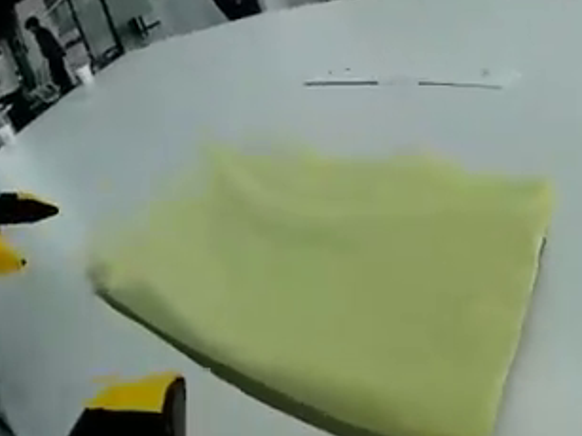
Q: Looking at this photo, what's the depth of the surface at [402, 224]? In cm, please. No need to be exact. Leave out the unit.
A: 28
Q: Based on this photo, what's the distance between the surface at [239, 186] and the surface at [292, 29]? In cm, please. No need to be exact. Leave out the unit.
A: 67
Q: How much is the distance from the surface at [209, 175] to the surface at [499, 12]? In cm, please. No need to be exact. Leave out the unit.
A: 62
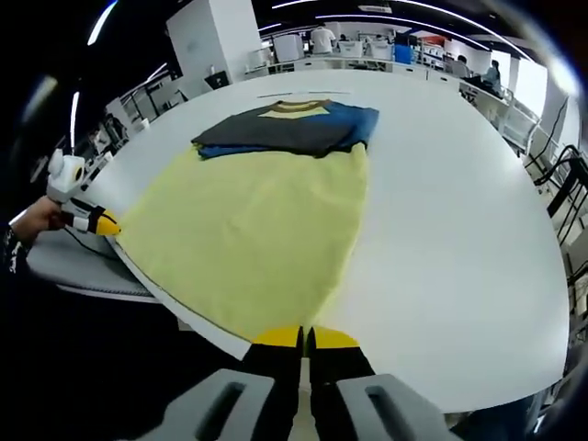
Q: Looking at this photo, what's the depth of the surface at [234, 390]? In cm, please. No need to be exact. Leave out the unit.
A: 5
Q: Based on this photo, what's the distance between the surface at [234, 390] and the surface at [240, 290]? In cm, please. No need to be exact. Leave out the unit.
A: 9
Q: How much is the distance from the surface at [293, 103] to the surface at [438, 202]? In cm, please. No need to be exact. Leave out the unit.
A: 38
